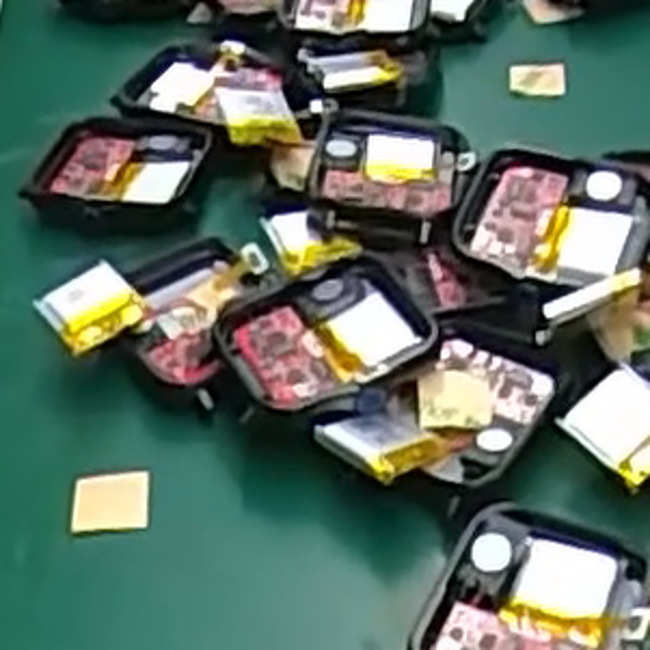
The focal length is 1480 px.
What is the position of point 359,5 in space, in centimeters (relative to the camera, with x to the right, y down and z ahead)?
(1.0, -9.2, 42.0)

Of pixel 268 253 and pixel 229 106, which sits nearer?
pixel 268 253

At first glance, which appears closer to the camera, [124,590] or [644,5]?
[124,590]

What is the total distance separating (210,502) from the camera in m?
0.312

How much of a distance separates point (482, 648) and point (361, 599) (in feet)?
0.098

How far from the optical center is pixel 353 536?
300 millimetres

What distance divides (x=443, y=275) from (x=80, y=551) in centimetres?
10.3

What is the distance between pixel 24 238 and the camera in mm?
381

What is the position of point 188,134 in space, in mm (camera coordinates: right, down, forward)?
(-36, -51, 392)

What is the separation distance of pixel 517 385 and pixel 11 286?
13.2cm

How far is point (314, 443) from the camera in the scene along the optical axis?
302mm

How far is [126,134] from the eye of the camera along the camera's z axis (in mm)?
397

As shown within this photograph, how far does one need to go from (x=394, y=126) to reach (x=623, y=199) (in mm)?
66

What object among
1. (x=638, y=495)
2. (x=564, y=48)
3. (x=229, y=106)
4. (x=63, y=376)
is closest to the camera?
(x=638, y=495)

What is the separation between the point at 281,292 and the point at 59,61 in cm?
16.3

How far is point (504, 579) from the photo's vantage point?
0.277m

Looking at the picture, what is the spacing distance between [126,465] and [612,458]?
0.103 m

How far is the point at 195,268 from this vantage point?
1.158 feet

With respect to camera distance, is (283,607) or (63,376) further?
(63,376)

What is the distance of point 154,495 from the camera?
0.313 metres

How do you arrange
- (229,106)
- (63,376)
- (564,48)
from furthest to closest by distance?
1. (564,48)
2. (229,106)
3. (63,376)

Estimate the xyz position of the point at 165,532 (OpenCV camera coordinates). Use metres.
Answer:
(-0.033, 0.042, 0.308)

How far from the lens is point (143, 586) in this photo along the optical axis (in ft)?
0.976
